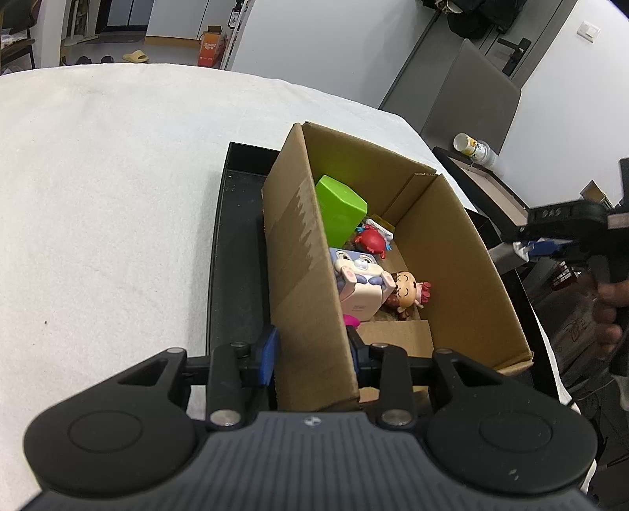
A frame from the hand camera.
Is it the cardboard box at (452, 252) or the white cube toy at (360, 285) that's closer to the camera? The white cube toy.
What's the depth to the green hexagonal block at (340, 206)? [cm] 22.6cm.
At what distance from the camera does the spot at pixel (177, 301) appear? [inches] 7.8in.
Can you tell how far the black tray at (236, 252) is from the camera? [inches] 9.5in.
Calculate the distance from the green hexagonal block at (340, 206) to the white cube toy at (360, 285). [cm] 6.4cm.
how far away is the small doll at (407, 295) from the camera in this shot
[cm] 24.2cm.
